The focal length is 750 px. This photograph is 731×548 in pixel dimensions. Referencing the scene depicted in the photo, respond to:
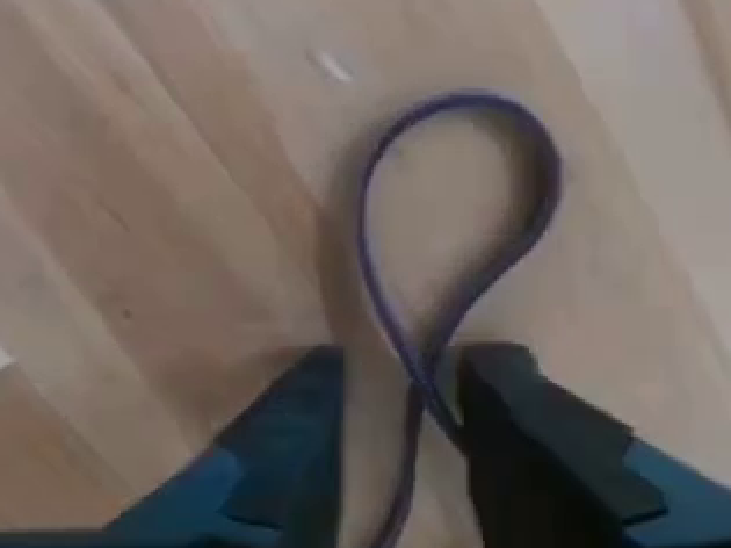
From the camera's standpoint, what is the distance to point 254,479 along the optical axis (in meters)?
0.065

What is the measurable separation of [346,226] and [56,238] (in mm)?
39

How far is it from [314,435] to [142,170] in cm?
4.3

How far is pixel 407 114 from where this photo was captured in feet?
0.303

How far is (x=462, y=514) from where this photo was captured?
11.7 centimetres

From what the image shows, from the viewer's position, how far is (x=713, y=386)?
4.26 inches

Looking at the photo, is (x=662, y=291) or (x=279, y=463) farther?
(x=662, y=291)

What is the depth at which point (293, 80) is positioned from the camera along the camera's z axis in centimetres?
9.1

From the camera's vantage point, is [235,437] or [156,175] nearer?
[235,437]

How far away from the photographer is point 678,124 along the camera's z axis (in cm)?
9.3

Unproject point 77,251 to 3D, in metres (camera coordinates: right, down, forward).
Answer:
(-0.039, -0.003, 0.100)

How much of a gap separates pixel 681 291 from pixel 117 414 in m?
0.081

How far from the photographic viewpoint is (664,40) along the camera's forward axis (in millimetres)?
89

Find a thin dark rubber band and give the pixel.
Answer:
(460,196)

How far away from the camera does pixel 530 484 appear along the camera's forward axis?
7.7cm

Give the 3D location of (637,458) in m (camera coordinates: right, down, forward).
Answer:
(0.025, 0.017, 0.071)

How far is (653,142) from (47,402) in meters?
0.091

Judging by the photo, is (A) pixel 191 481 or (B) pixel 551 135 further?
(B) pixel 551 135
